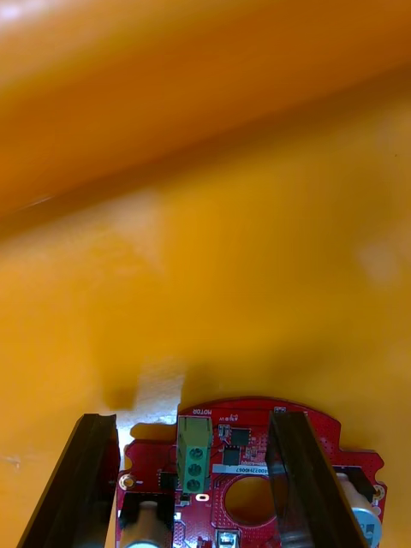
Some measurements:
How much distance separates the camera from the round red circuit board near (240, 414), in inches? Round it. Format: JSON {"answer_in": 4}
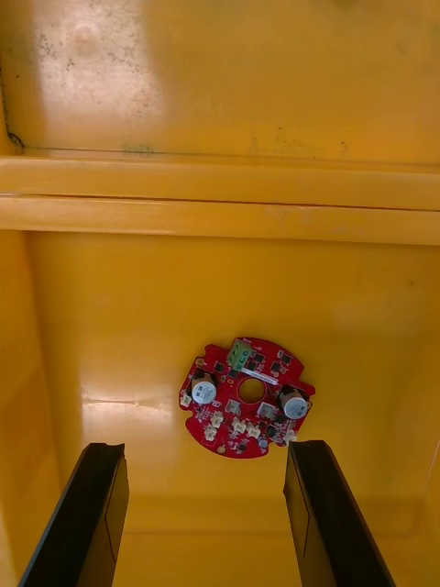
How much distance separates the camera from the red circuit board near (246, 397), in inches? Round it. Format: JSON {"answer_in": 10}
